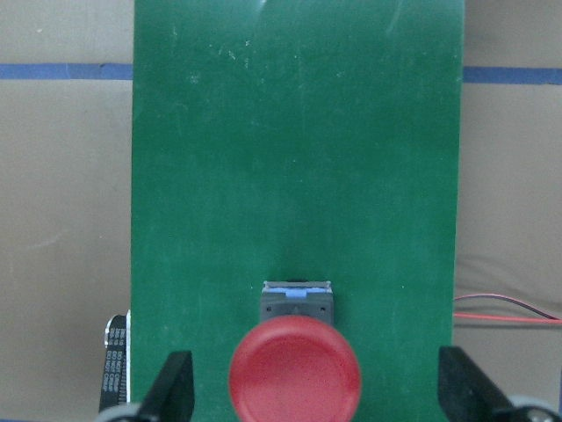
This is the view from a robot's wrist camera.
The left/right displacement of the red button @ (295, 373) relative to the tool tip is 0.007 m left.
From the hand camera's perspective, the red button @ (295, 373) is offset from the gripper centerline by 0.002 m down.
